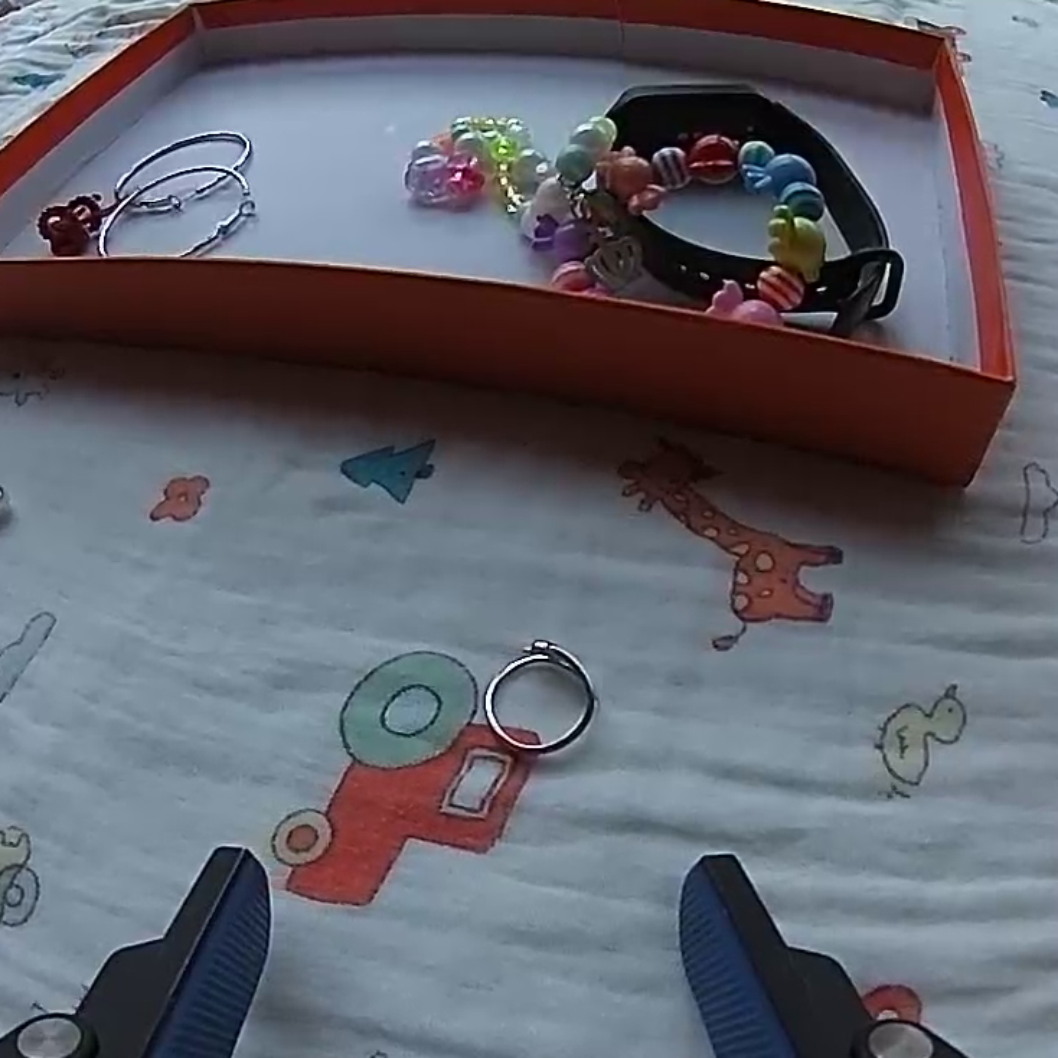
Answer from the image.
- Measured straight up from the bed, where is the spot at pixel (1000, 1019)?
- 0.0 centimeters
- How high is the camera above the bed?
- 13.0 centimeters
